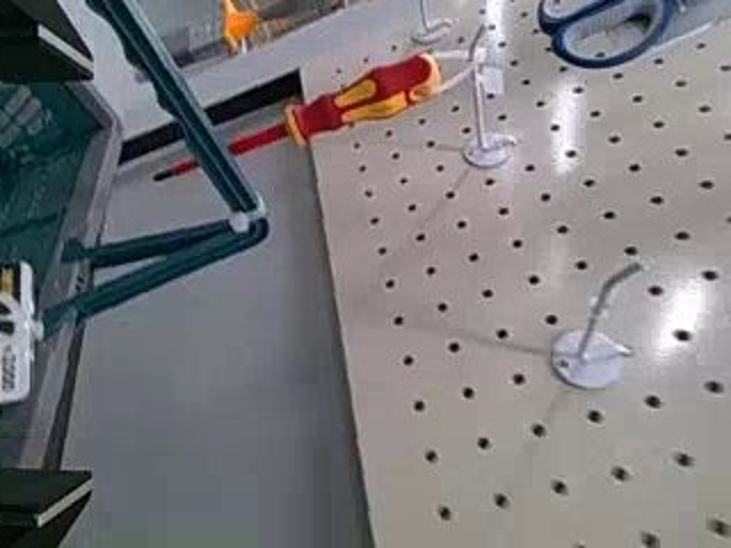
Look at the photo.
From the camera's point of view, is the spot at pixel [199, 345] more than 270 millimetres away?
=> Yes.
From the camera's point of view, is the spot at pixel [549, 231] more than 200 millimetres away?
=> Yes.
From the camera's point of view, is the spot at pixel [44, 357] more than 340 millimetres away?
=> No.
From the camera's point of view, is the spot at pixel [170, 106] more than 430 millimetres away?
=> No.
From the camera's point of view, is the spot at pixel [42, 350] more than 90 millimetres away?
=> Yes.
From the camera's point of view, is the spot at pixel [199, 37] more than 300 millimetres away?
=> Yes.
